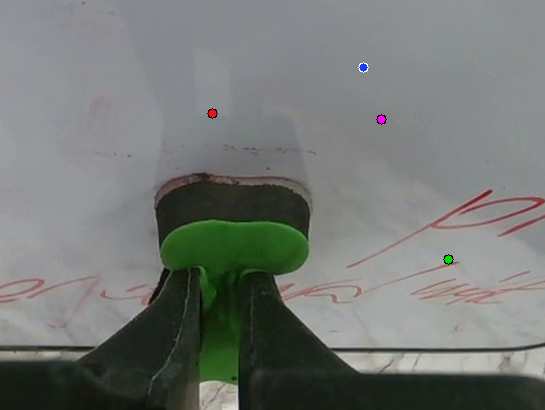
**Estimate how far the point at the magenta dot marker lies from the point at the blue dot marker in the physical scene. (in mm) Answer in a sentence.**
A string stretched from the point at the blue dot marker to the point at the magenta dot marker would measure 18 mm.

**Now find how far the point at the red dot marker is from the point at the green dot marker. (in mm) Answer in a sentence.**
From the point at the green dot marker to the point at the red dot marker it is 116 mm.

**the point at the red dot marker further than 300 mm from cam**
No.

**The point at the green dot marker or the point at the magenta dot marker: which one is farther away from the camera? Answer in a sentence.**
Depth comparison of the point at the green dot marker and the point at the magenta dot marker: the farther is the point at the green dot marker.

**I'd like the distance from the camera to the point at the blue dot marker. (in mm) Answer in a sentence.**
Relative to the camera, the point at the blue dot marker sits at a depth of 102 mm.

